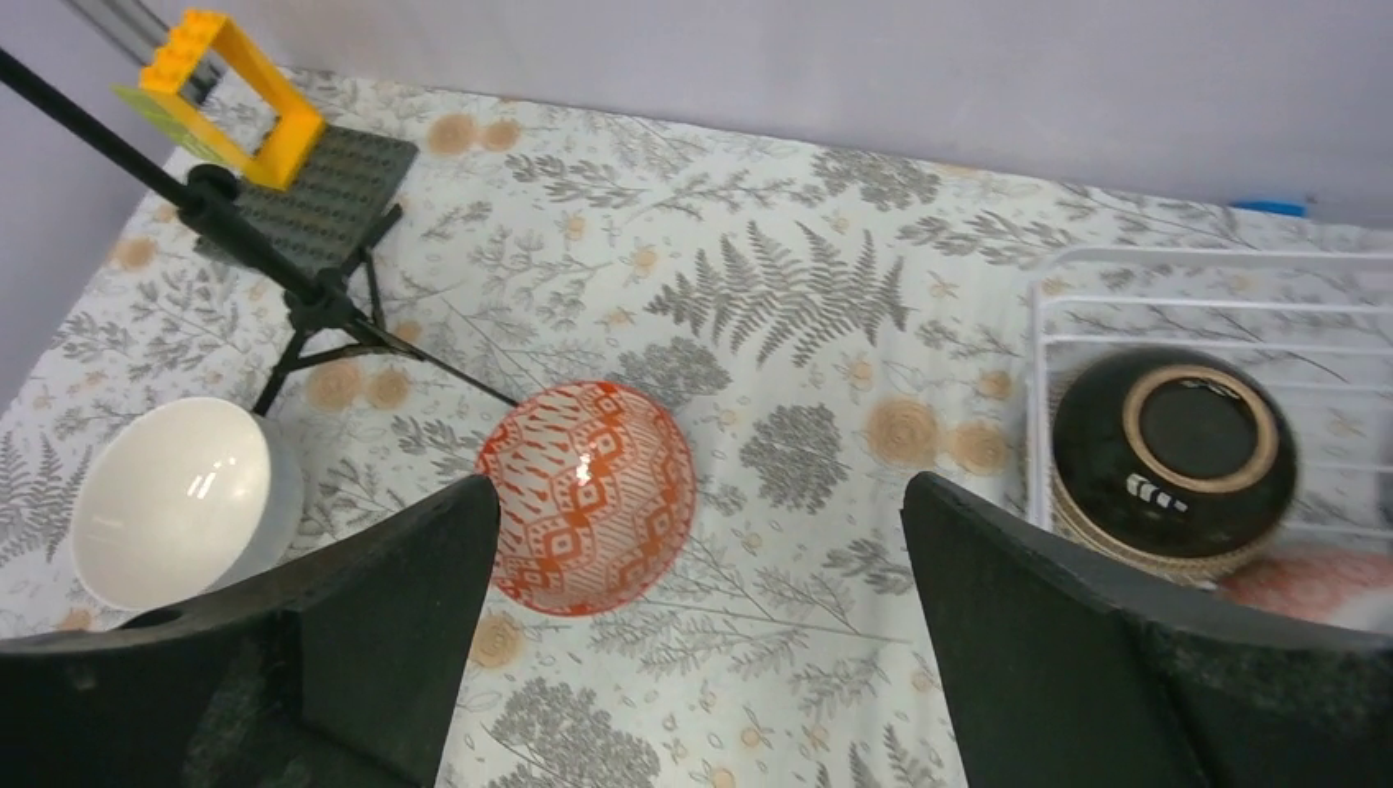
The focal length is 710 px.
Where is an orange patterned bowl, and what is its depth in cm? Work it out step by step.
Position in the image: (587, 455)
Endpoints: (573, 385), (606, 609)
Size in pixels = sqrt((606 - 573)**2 + (609 - 385)**2) = 226 px
Real size ~ 11.5 cm
Distance = focal length * real size / size in pixels = 710 * 11.5 / 226 = 36.1 cm
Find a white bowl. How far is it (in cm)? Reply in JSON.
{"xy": [191, 496], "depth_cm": 41.9}
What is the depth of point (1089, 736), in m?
0.08
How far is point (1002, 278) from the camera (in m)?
0.41
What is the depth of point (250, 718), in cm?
6.9
